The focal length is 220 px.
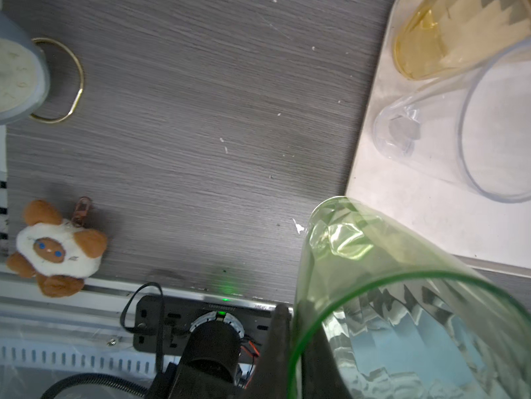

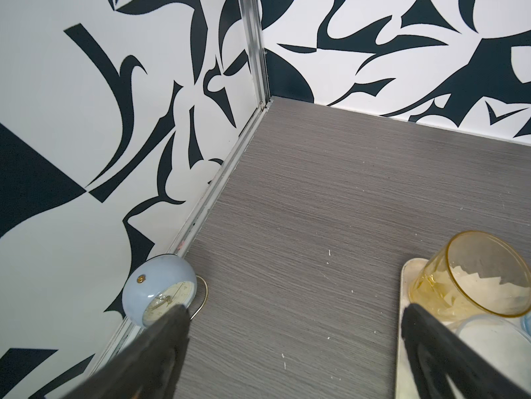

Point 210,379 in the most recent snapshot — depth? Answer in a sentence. Seen from the camera, point 210,379 in the most recent snapshot lies at a depth of 31.5 cm.
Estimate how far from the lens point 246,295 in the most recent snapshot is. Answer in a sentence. The image puts point 246,295 in the most recent snapshot at a depth of 36.2 cm.
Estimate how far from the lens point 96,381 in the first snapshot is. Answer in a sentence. The depth of point 96,381 in the first snapshot is 31.6 cm.
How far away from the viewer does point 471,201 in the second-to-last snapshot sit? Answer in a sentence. The estimated depth of point 471,201 in the second-to-last snapshot from the camera is 25.2 cm.
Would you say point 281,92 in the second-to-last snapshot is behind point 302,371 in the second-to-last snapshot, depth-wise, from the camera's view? yes
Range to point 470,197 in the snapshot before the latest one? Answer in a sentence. Looking through the camera, point 470,197 in the snapshot before the latest one is about 25.1 cm away.
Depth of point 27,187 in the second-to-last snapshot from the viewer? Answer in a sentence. The camera sees point 27,187 in the second-to-last snapshot at a depth of 27.1 cm.
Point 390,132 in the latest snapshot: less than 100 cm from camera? yes
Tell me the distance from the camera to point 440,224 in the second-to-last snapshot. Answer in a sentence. The depth at point 440,224 in the second-to-last snapshot is 26.1 cm.
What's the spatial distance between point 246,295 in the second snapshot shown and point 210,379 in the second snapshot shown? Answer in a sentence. In the real scene, point 246,295 in the second snapshot shown and point 210,379 in the second snapshot shown are separated by 10.6 cm, point to point.
